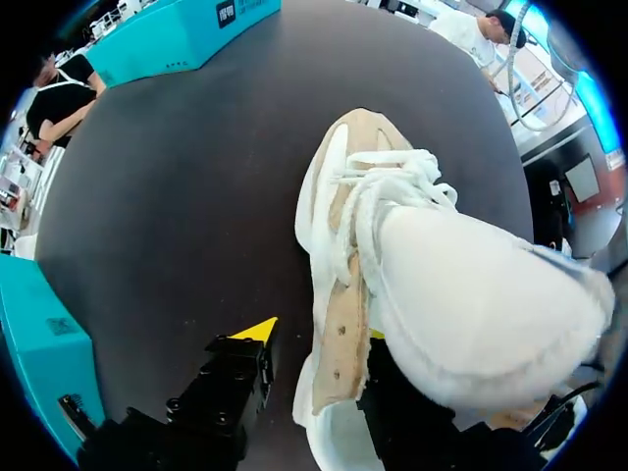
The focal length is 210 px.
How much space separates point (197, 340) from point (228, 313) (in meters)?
0.043

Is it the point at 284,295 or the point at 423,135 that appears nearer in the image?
the point at 284,295

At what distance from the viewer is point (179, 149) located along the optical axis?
0.177m

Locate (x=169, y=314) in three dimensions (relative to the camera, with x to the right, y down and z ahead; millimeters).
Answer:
(-132, 68, 150)

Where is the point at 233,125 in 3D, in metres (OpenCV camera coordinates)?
(-0.085, -0.124, 0.188)

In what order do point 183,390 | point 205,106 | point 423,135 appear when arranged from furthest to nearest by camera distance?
point 423,135 > point 205,106 > point 183,390

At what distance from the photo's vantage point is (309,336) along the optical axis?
0.162 metres

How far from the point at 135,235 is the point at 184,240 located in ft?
0.220

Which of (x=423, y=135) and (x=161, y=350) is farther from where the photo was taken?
(x=423, y=135)

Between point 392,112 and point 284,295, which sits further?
point 392,112

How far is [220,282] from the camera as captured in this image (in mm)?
161

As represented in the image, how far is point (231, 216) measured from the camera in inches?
6.76

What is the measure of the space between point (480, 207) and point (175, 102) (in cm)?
43.2

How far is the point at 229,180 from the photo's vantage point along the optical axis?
0.177m

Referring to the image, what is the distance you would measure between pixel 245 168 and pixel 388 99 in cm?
20.7

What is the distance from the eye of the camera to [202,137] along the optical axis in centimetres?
18.2

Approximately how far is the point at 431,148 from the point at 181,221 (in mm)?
291

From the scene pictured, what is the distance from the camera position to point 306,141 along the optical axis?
0.192 meters

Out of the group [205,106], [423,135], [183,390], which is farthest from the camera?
[423,135]

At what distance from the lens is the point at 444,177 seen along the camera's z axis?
0.206 m

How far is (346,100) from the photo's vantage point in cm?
20.9

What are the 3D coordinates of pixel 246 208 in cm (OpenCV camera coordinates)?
(-5.7, -2.8, 17.4)

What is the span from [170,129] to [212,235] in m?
0.155
